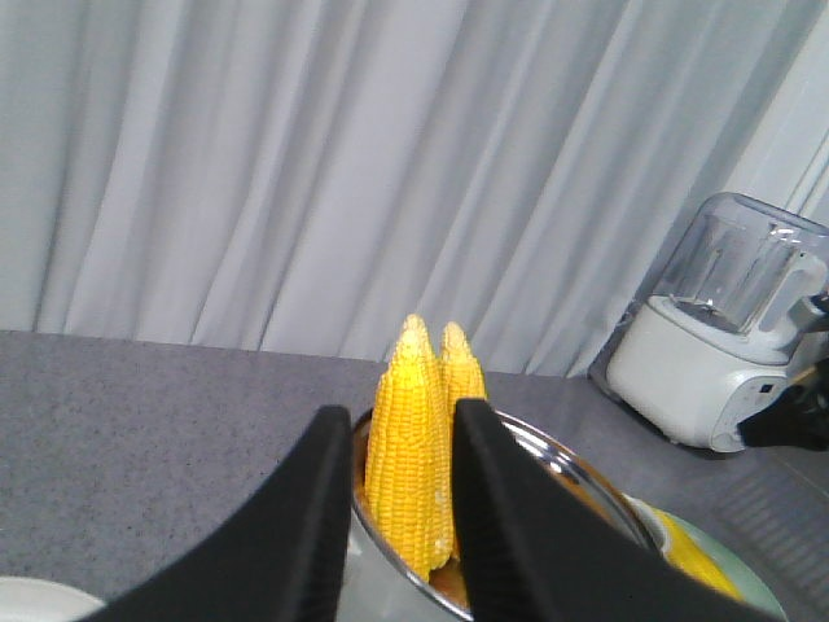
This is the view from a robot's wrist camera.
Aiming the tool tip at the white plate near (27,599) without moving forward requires 21.8 cm left and 24.2 cm down.
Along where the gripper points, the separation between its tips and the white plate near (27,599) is 19.0 cm.
